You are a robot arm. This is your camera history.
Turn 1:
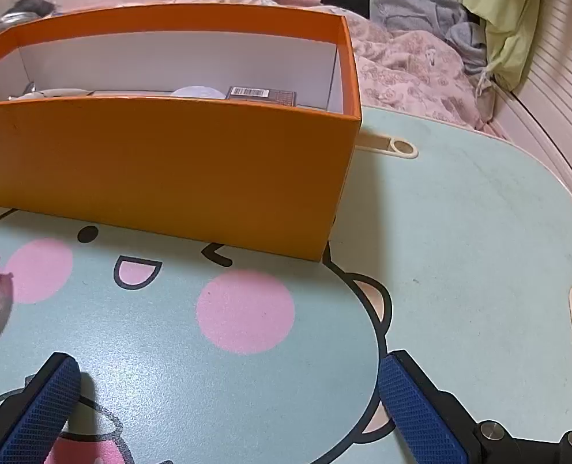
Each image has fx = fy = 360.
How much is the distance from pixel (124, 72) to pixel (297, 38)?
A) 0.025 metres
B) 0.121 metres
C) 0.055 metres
B
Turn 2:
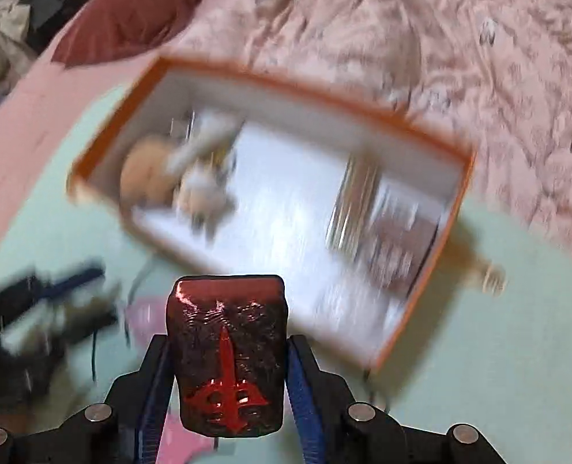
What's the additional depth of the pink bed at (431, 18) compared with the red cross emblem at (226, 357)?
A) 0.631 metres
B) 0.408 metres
B
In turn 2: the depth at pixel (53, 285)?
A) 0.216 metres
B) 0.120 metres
A
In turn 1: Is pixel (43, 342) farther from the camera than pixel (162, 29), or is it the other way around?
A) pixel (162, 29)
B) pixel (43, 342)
A
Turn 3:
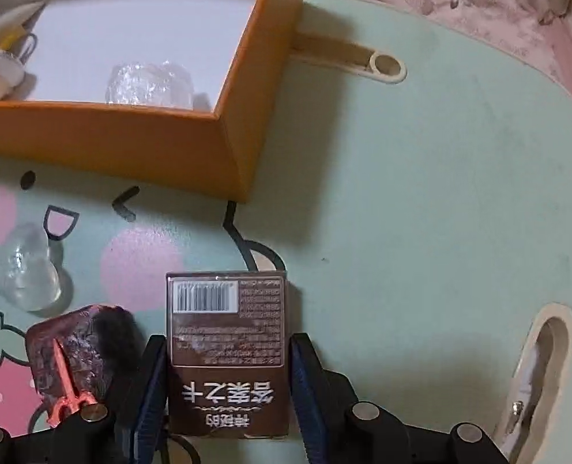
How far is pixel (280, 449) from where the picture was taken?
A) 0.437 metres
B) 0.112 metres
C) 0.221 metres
B
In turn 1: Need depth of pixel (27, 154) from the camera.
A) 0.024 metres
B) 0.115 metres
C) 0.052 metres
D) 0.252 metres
B
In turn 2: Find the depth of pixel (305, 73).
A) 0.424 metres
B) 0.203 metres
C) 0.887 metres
A
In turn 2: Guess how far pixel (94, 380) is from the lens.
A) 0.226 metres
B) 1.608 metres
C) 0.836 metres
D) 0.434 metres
A
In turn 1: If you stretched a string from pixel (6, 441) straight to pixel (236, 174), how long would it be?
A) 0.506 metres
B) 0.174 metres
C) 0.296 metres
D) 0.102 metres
D
